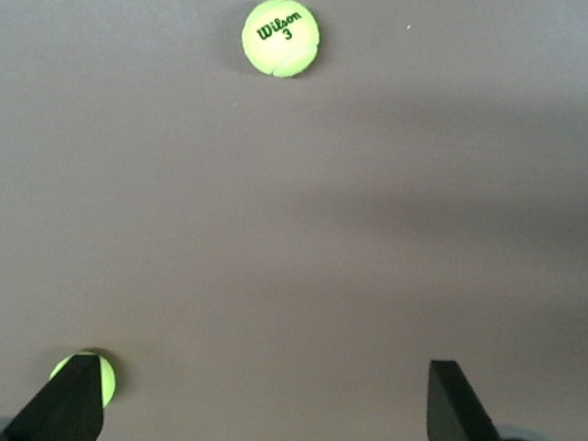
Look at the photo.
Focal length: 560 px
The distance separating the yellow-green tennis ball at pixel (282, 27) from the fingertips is 0.365 meters.
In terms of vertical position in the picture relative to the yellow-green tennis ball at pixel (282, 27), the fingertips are further down.
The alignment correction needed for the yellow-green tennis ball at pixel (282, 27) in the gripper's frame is 0.006 meters left and 0.165 meters up.
